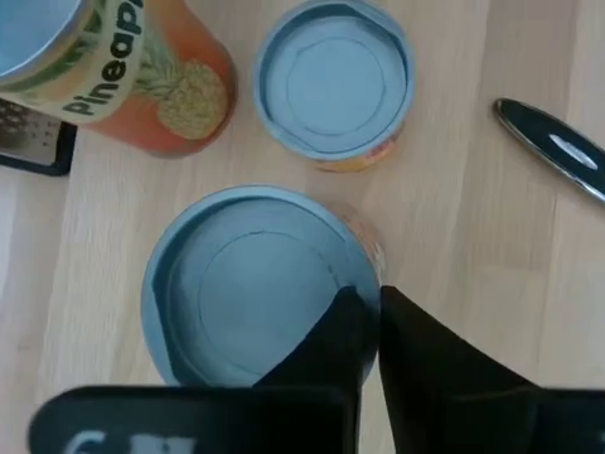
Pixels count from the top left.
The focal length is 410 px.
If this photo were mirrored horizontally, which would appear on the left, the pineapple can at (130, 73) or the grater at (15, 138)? The pineapple can.
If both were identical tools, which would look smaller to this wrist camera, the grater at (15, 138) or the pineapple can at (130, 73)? The grater.
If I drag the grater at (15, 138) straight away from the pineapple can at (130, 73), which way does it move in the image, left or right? Left.
